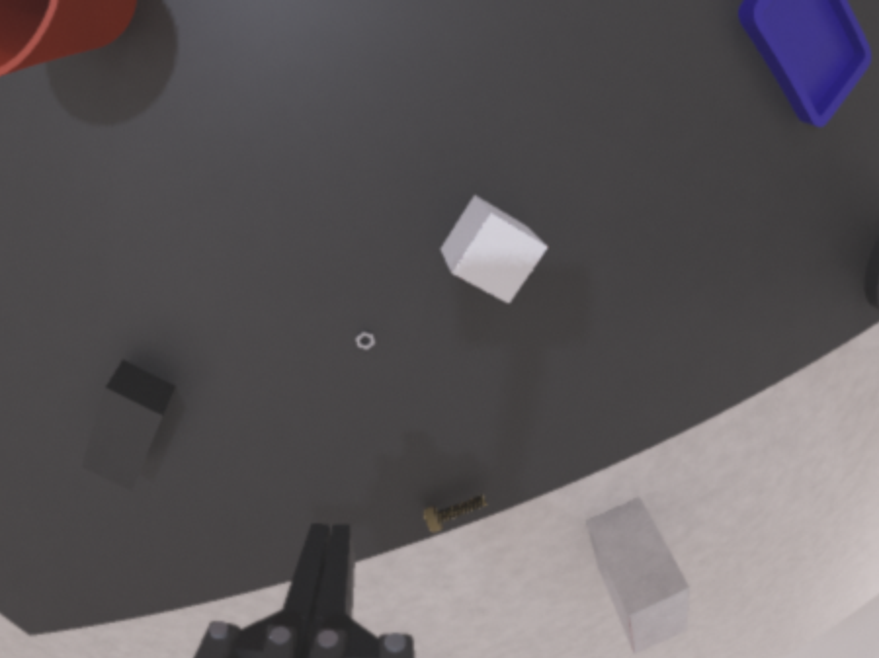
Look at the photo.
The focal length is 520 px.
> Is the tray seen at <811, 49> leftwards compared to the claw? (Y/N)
N.
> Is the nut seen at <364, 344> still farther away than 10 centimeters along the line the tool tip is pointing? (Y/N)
Y.
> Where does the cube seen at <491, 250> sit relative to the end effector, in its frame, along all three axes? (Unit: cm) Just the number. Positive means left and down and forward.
-6.1, -6.5, +12.7
